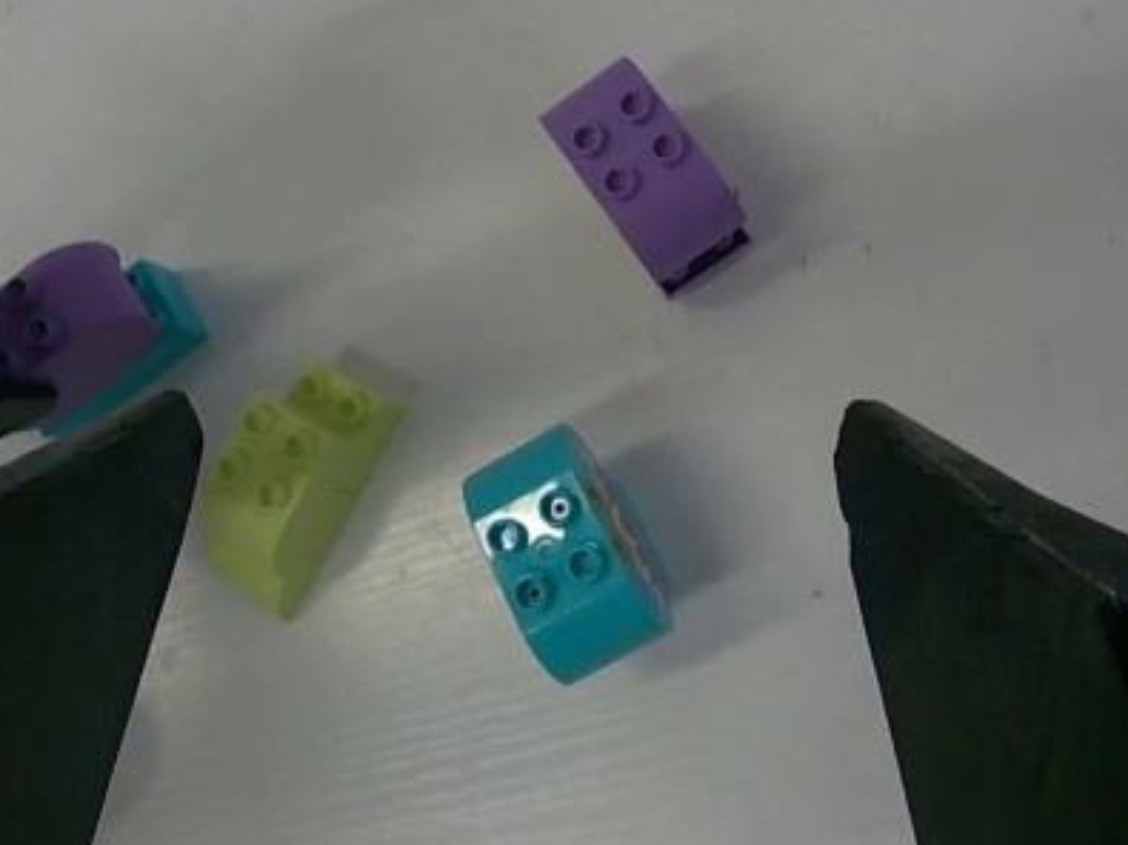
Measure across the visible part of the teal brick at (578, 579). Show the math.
True size ≈ 6.1 cm
Endpoints: (511, 452), (621, 659)
Size in pixels = √((621 − 511)² + (659 − 452)²) = 234 px
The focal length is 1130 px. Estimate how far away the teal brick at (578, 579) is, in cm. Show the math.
Depth = focal length × true size ÷ size in pixels = 1130 × 6.1 ÷ 234 = 29.5 cm
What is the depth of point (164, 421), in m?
0.14
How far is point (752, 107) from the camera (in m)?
0.36
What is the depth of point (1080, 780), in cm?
8.0
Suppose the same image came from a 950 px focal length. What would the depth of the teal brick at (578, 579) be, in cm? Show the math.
Depth = focal length × true size ÷ size in pixels = 950 × 6.1 ÷ 234 = 24.8 cm
